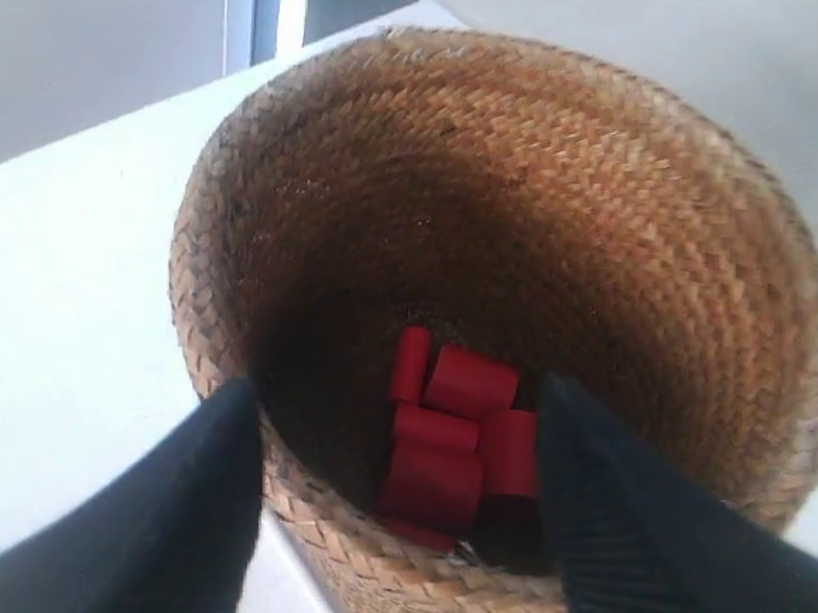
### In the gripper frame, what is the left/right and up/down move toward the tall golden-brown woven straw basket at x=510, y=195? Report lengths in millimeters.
Right: 68mm; down: 45mm.

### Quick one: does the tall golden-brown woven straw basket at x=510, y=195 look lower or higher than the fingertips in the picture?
Higher.

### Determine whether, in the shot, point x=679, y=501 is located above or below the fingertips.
Below.

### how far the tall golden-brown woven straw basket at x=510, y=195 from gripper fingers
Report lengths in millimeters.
Roughly 299mm.

